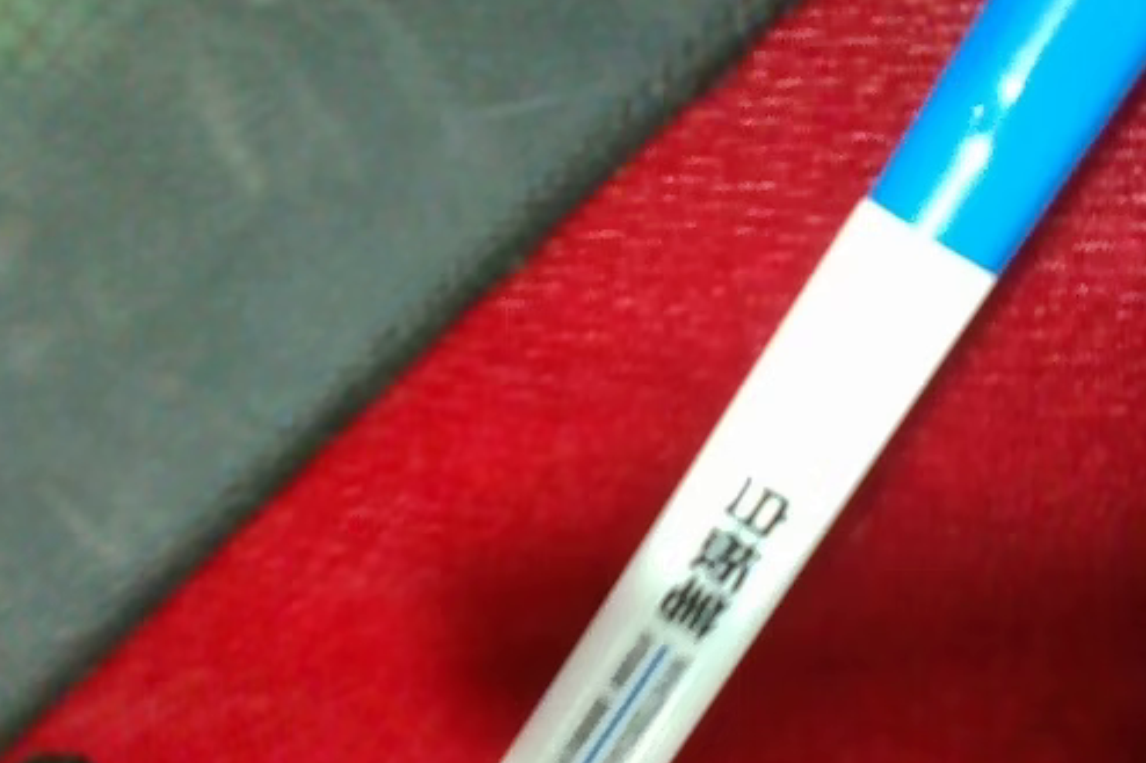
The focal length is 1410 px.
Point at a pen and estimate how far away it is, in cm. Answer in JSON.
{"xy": [1082, 10], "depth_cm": 12.6}
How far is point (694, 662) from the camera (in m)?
0.148
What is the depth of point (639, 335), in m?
0.154
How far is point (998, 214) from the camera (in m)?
0.132
